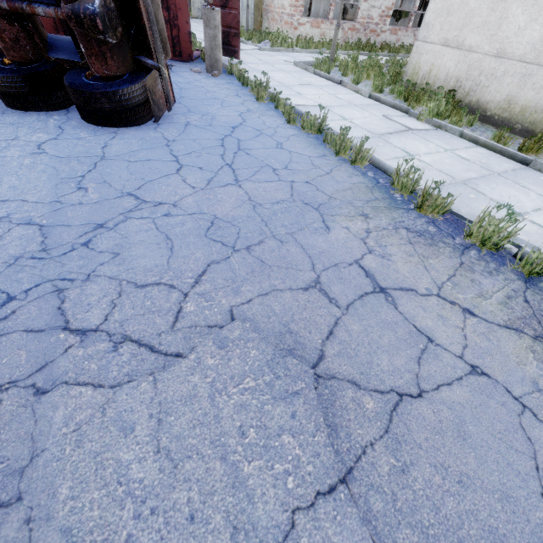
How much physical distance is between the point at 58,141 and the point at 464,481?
5.88 m

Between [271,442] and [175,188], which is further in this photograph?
[175,188]

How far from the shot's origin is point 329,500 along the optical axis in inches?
54.2

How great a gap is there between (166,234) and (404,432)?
8.52ft

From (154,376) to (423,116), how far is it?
7707mm

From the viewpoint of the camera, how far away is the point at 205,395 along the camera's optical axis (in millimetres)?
1656

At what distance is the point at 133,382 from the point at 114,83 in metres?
4.83

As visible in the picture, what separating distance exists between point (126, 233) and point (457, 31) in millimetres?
9565

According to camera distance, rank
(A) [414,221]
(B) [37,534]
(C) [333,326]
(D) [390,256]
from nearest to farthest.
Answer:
(B) [37,534] → (C) [333,326] → (D) [390,256] → (A) [414,221]

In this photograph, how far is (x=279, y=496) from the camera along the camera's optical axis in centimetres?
137

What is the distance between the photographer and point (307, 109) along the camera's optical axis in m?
6.47

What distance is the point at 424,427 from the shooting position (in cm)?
172

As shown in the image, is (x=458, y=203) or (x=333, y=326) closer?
(x=333, y=326)

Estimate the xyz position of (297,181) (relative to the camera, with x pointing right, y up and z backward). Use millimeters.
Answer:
(367, 1270, -3854)

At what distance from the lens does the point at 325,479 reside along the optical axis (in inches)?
56.3

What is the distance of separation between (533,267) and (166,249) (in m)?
3.70

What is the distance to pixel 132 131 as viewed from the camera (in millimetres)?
4562

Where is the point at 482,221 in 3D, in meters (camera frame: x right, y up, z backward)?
(2.33, 0.56, -3.01)

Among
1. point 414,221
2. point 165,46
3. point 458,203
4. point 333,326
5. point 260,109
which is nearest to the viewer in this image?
point 333,326

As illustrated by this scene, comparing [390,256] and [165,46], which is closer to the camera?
[390,256]

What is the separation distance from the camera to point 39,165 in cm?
352

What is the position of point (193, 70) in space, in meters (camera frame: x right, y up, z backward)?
(-2.31, 5.96, -8.06)

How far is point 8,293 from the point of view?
2129 millimetres
